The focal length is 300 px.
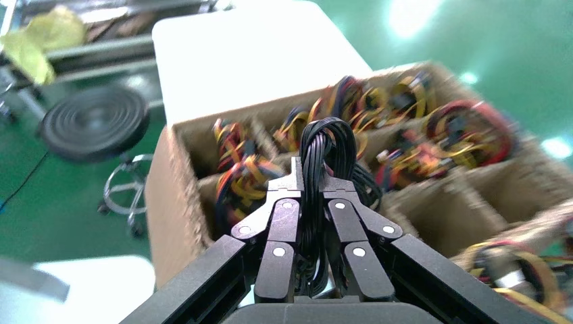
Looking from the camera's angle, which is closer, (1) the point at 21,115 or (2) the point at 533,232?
(2) the point at 533,232

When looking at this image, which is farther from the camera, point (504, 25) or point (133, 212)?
point (504, 25)

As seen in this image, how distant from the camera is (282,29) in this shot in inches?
36.83

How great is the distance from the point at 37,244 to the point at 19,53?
2.558 feet

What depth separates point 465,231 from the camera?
1.068 ft

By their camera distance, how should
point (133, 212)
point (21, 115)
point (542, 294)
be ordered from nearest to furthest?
point (542, 294)
point (133, 212)
point (21, 115)

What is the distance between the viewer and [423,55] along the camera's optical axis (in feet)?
7.28

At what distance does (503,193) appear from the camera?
14.24 inches

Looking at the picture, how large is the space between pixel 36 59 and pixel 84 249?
31.41 inches

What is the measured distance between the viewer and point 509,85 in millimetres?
2049

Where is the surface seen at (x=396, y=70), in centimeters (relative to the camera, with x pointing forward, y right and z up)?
(41.7, 15.2, 13.5)

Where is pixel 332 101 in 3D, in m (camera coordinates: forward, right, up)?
(0.380, 0.056, 0.082)

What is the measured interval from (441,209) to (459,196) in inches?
1.15

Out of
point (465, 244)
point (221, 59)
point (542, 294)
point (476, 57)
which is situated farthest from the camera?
point (476, 57)

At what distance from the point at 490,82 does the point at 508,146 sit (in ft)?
7.09

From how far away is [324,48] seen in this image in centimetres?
88.6

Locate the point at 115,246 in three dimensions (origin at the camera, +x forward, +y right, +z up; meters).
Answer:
(1.224, -0.728, -0.341)

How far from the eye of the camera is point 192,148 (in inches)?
13.97

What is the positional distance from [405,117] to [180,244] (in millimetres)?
312

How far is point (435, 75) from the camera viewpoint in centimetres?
41.7

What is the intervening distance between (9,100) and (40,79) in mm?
755

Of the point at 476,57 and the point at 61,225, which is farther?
the point at 476,57

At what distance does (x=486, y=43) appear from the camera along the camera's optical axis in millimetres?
2343
